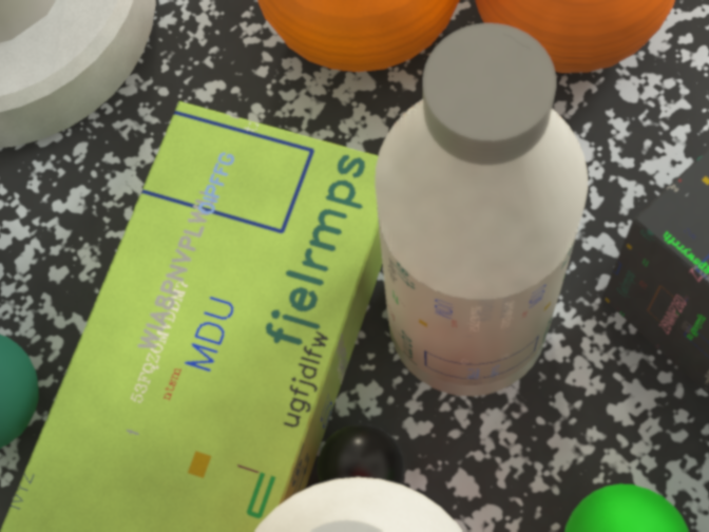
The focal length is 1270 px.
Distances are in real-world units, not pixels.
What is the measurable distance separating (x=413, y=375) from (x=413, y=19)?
0.409 ft

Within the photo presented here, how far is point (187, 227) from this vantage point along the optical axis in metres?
0.431

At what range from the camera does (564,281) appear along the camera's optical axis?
45.6cm

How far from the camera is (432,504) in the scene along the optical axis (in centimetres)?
32.6

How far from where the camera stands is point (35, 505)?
401 mm

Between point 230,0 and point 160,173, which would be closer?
point 160,173

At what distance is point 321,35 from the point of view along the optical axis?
17.45 inches

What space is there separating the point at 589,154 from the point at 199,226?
0.149 meters

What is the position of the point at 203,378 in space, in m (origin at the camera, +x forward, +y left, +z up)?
(0.412, 0.049, -0.037)

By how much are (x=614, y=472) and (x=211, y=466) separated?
13.7 centimetres

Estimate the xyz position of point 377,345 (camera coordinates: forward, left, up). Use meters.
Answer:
(0.452, -0.008, -0.028)

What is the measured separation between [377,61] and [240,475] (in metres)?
0.156

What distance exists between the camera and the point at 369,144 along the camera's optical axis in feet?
1.573

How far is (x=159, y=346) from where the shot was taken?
16.40 inches

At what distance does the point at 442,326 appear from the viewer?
374 mm

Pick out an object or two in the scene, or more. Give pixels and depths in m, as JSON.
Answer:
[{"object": "bottle", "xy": [478, 211], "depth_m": 0.311}]
